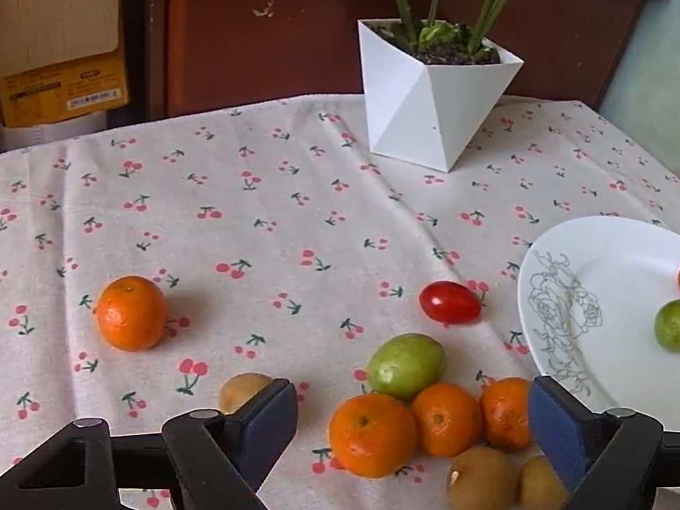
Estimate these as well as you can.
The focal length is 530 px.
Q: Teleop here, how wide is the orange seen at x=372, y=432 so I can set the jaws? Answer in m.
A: Roughly 0.033 meters.
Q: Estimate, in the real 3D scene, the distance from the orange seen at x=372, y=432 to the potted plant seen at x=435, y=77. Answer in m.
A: Estimated: 0.209 meters.
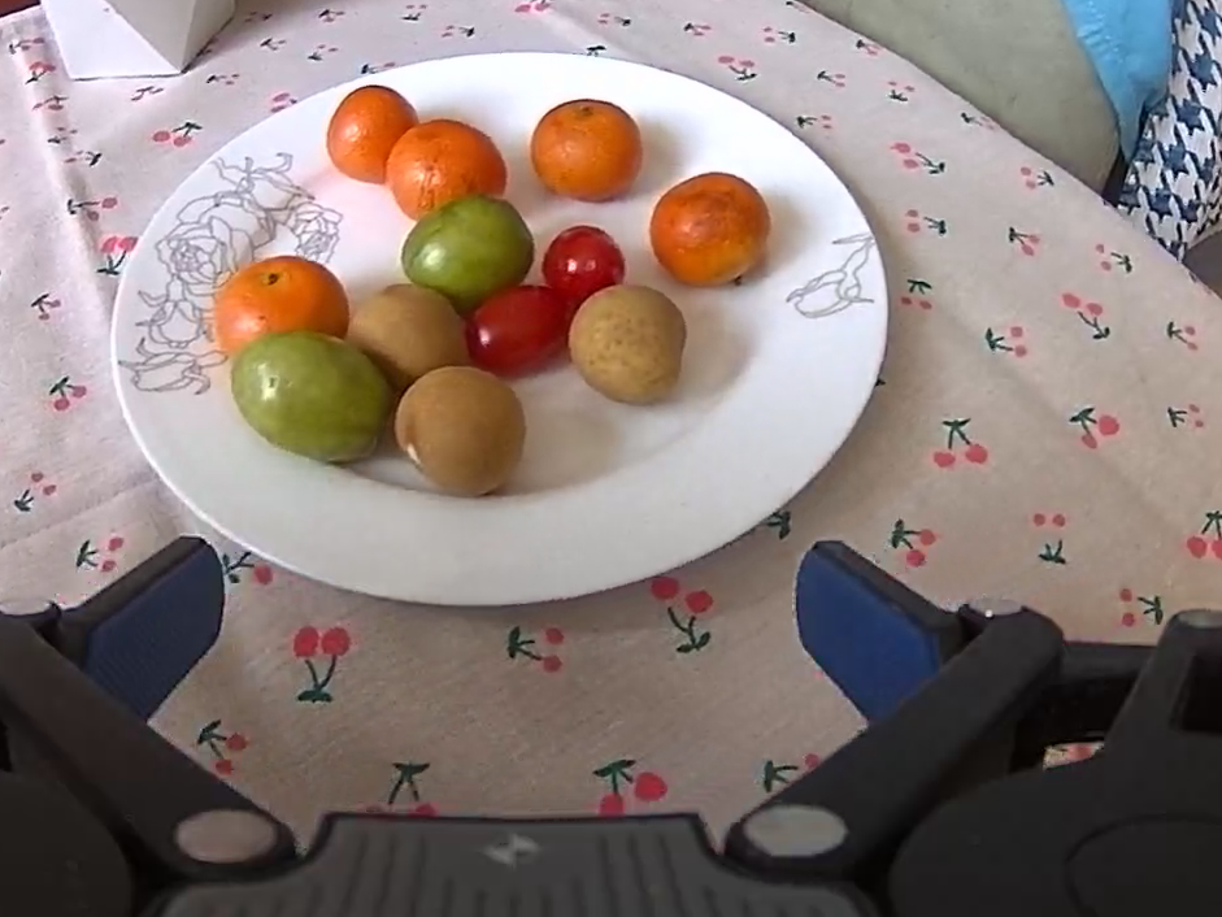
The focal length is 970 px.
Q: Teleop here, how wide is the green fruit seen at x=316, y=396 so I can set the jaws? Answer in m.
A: Roughly 0.036 meters.
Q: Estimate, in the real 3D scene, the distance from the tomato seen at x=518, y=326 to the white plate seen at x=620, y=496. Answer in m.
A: Estimated: 0.049 meters.
